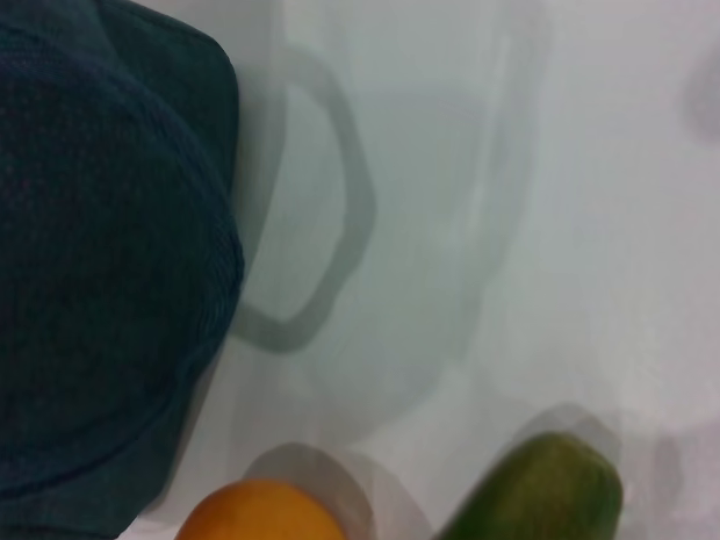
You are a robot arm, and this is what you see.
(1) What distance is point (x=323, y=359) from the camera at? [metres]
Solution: 0.287 metres
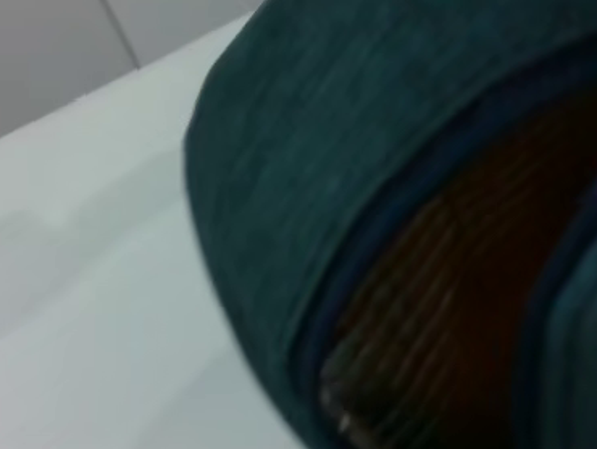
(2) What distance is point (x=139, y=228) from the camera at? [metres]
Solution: 0.504 metres
